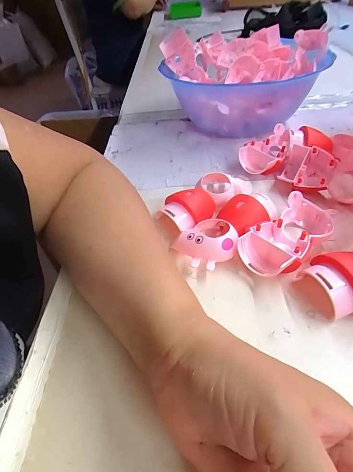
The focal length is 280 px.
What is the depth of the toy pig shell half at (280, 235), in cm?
25.3
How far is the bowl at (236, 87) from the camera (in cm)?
44.4
